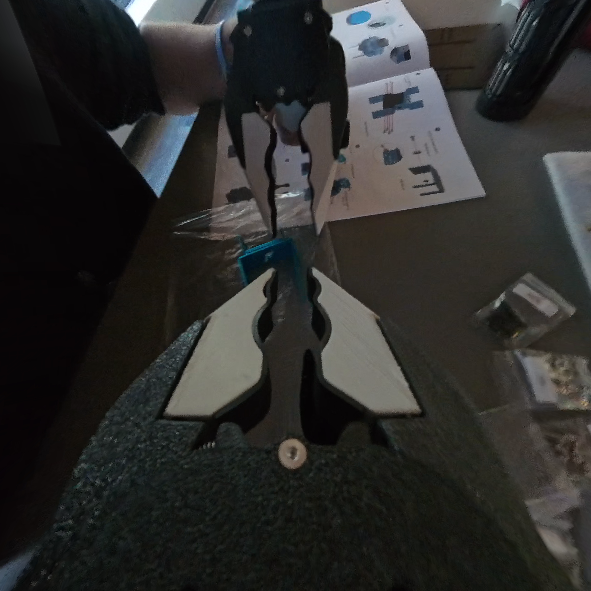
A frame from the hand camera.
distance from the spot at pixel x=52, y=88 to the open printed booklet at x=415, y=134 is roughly 37.1 cm
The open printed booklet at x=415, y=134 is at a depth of 28.5 cm.
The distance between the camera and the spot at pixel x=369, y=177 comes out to 27.6 cm.
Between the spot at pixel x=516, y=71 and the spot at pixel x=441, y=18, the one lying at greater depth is the spot at pixel x=441, y=18.
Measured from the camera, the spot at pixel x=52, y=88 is 23.4 cm away.
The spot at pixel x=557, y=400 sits 16.3 cm from the camera.
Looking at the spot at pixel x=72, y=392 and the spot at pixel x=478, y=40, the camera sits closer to the spot at pixel x=72, y=392.
